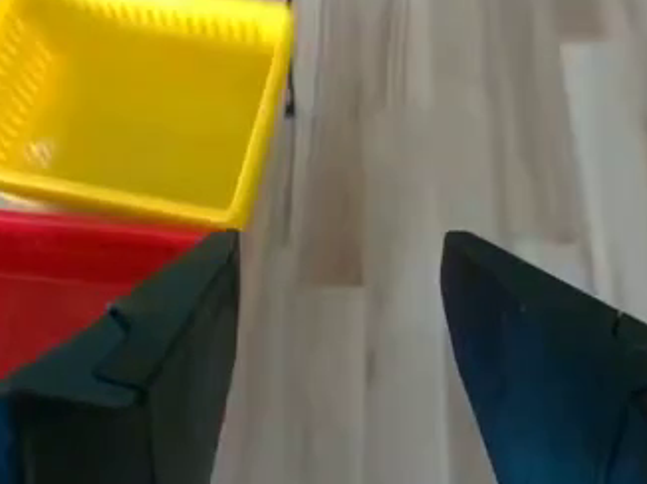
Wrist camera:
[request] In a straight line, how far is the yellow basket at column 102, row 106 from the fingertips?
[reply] The yellow basket at column 102, row 106 is 28.8 cm away.
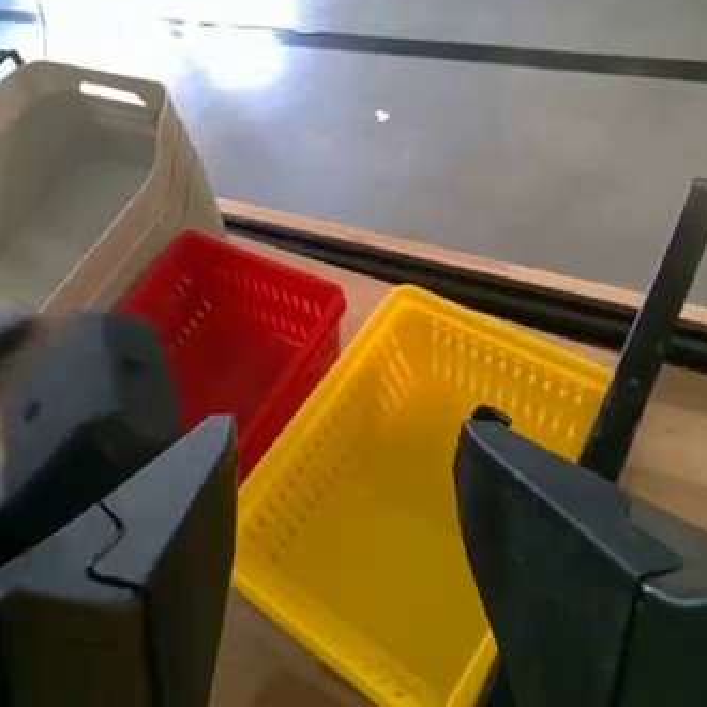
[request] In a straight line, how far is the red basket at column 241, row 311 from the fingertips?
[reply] The red basket at column 241, row 311 is 32.6 cm away.
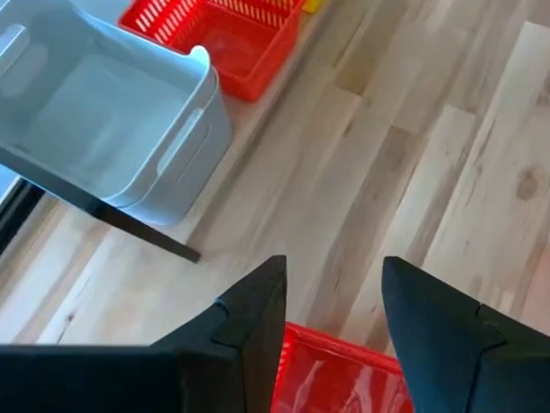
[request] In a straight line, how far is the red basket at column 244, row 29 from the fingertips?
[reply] The red basket at column 244, row 29 is 39.6 cm away.
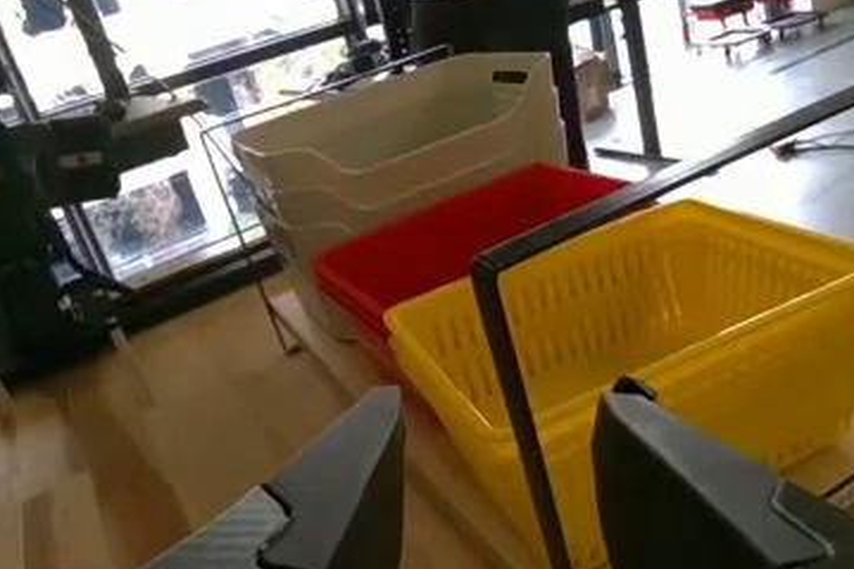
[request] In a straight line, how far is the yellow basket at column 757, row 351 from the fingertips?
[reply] The yellow basket at column 757, row 351 is 18.0 cm away.
